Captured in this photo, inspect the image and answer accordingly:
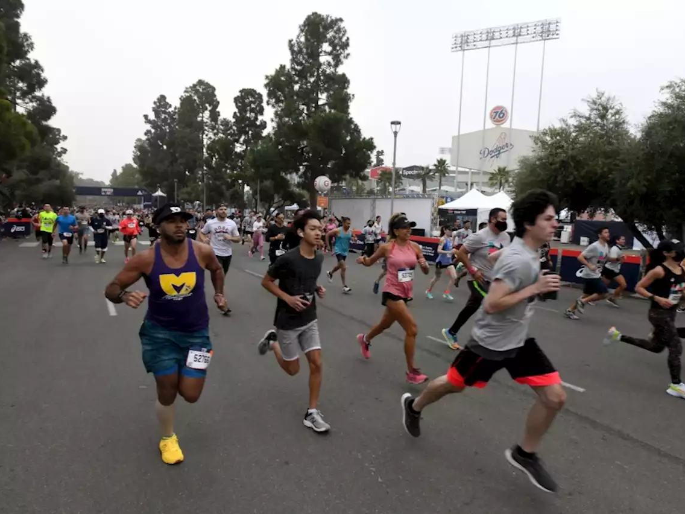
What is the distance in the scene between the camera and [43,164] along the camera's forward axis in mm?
41427

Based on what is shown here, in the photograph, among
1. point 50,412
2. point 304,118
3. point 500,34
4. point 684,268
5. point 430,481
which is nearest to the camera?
point 430,481

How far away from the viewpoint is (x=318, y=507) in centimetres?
293

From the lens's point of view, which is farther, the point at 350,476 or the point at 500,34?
the point at 500,34

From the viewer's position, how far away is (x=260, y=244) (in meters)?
19.9

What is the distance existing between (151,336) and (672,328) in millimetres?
4950

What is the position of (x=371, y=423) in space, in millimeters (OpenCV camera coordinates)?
(239, 1361, 4139)

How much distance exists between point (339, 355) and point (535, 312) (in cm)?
504

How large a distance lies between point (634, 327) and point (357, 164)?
31640 millimetres

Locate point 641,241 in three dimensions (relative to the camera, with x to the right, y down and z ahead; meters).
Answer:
(8.94, -0.48, 15.08)

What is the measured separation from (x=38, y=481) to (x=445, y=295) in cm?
875

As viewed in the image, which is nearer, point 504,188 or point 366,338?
point 366,338

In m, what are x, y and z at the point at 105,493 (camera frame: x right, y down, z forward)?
(-1.41, 1.41, 3.02)

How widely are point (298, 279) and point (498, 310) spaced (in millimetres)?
1662

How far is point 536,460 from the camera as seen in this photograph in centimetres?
319

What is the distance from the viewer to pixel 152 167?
69.3m

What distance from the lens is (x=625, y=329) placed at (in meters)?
8.54

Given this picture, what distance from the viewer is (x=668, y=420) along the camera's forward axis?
444cm

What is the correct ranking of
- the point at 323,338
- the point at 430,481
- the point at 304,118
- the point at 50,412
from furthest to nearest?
the point at 304,118 > the point at 323,338 > the point at 50,412 > the point at 430,481

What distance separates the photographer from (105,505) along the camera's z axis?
9.52 ft

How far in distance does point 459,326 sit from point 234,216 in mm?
37398

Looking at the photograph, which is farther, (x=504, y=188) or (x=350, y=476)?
(x=504, y=188)

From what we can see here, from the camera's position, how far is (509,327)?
3152 mm
